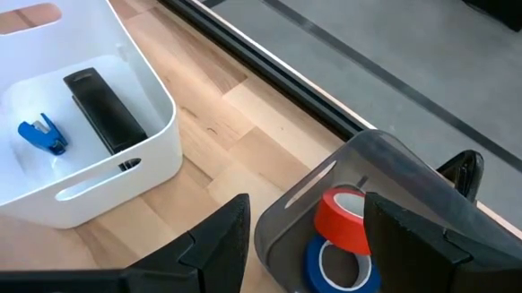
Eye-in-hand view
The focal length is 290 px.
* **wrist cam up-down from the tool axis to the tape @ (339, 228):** down 6.7 cm
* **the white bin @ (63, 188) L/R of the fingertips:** left
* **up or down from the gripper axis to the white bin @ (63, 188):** down
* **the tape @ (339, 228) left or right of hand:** right
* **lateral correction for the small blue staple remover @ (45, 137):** left 22.2 cm
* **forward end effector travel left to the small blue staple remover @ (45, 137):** 14.9 cm
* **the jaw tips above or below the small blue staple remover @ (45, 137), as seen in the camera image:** below
